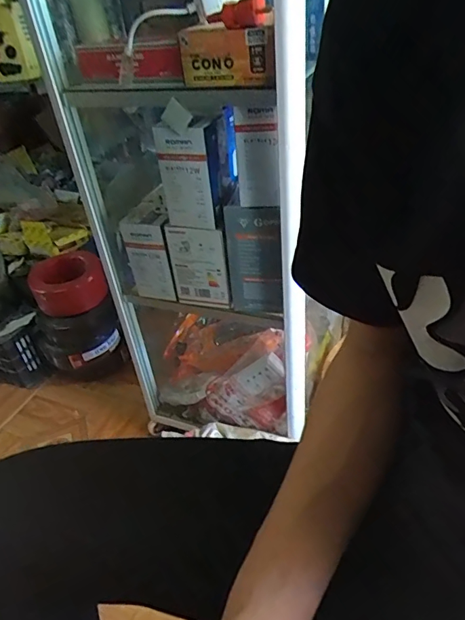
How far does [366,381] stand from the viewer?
1.201 ft

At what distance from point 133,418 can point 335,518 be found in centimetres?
99.7

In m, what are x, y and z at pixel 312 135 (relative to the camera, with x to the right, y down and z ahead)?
(0.055, -0.121, 0.317)

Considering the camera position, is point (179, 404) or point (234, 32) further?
point (179, 404)

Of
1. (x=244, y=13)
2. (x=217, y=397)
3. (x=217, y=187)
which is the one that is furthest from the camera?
(x=217, y=397)

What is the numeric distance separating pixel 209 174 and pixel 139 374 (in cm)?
58.9

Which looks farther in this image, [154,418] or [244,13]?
[154,418]

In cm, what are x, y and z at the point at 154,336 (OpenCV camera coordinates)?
(-23.5, 7.9, 137.8)

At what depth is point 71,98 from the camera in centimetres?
63.9

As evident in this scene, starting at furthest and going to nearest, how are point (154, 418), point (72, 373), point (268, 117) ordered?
point (72, 373)
point (154, 418)
point (268, 117)

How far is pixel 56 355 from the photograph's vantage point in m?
1.243

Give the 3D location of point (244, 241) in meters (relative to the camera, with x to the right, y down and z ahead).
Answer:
(0.019, -0.108, 0.721)

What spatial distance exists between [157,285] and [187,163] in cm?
24.7

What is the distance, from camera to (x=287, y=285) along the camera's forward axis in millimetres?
728

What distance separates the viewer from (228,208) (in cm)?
68.9

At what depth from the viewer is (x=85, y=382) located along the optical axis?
1.322 meters

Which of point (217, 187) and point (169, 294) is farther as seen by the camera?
point (169, 294)

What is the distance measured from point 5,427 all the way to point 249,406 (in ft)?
2.458

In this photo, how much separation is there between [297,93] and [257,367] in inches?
20.31

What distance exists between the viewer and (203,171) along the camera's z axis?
668 mm

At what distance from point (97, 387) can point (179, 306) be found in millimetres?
599

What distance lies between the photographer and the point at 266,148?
639mm

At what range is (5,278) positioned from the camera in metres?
1.587
